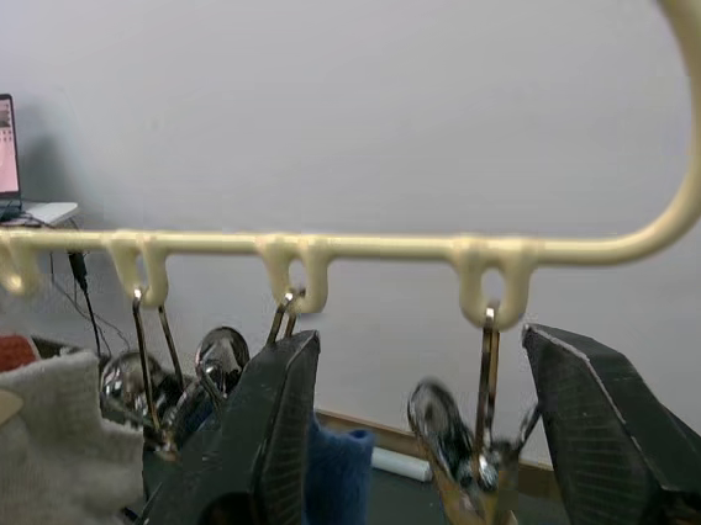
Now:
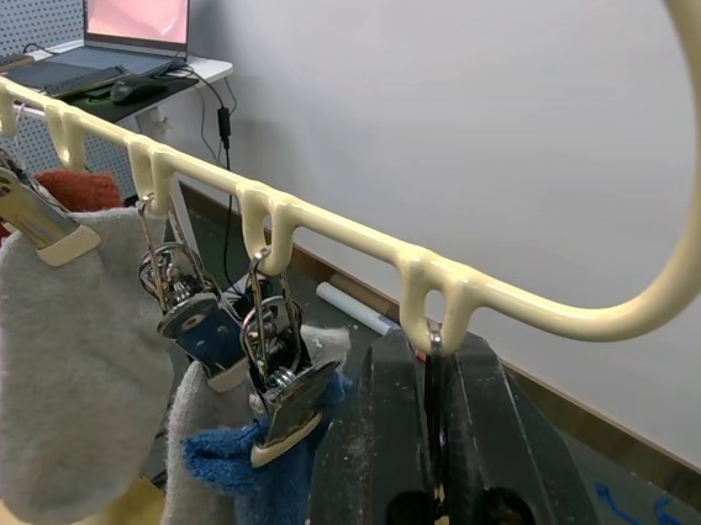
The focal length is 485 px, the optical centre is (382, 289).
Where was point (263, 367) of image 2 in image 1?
moved
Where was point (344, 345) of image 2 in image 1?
moved
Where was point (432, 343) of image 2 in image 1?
moved
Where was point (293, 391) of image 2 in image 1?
moved
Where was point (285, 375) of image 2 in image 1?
moved
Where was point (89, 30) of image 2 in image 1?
out of view
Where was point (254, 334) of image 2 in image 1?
moved
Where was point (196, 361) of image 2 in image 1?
moved
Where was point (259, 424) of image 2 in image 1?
moved
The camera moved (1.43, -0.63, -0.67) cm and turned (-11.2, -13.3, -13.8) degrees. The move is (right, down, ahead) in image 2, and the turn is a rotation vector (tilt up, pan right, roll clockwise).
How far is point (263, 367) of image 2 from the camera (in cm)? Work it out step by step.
Same point in image 1: it moved, so can't triangulate
Depth ≈ 11.2 cm
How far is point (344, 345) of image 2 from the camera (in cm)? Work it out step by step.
Same point in image 1: it moved, so can't triangulate
Depth ≈ 12.3 cm
